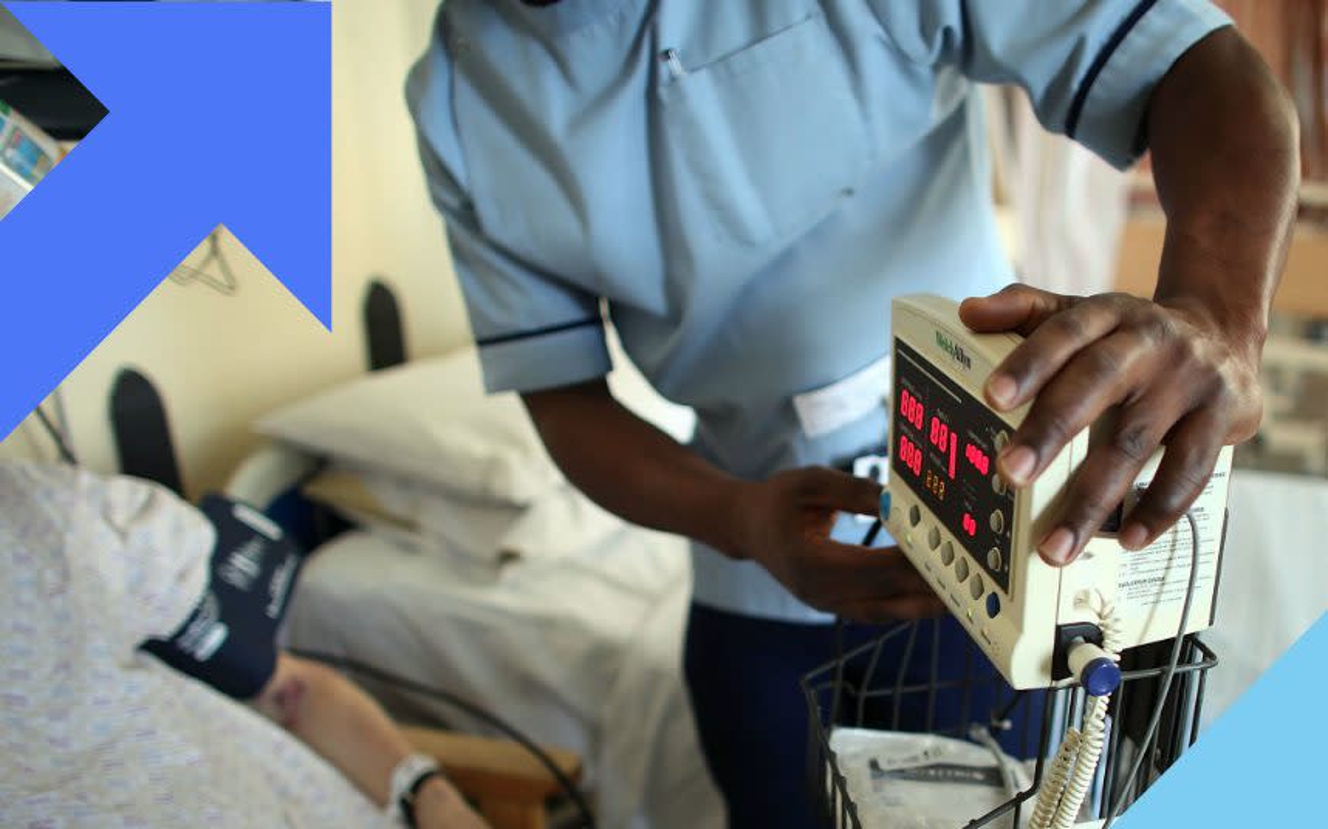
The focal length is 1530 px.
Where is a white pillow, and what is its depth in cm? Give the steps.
Pixel: (426, 429)
Endpoints: (259, 419), (547, 453)
Size in pixels = √((547 − 259)² + (453 − 419)²) = 290 px
Real size ≈ 35.2 cm
Depth = focal length × real size ÷ size in pixels = 1530 × 35.2 ÷ 290 = 185.7 cm
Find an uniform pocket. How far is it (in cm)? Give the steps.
Pixel: (765, 133)
Endpoints: (712, 229), (824, 19)
Size in pixels = √((824 − 712)² + (229 − 19)²) = 238 px
Real size ≈ 17.6 cm
Depth = focal length × real size ÷ size in pixels = 1530 × 17.6 ÷ 238 = 113.1 cm
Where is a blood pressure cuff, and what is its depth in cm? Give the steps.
Pixel: (236, 603)
Endpoints: (215, 687), (257, 511)
Size in pixels = √((257 − 215)² + (687 − 511)²) = 181 px
Real size ≈ 15.5 cm
Depth = focal length × real size ÷ size in pixels = 1530 × 15.5 ÷ 181 = 131.0 cm
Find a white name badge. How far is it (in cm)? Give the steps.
Pixel: (844, 399)
Endpoints: (800, 423), (889, 373)
Size in pixels = √((889 − 800)² + (423 − 373)²) = 102 px
Real size ≈ 7.9 cm
Depth = focal length × real size ÷ size in pixels = 1530 × 7.9 ÷ 102 = 118.5 cm
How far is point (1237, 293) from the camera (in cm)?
87.9
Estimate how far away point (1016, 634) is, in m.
0.82
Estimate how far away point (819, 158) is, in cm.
113.5
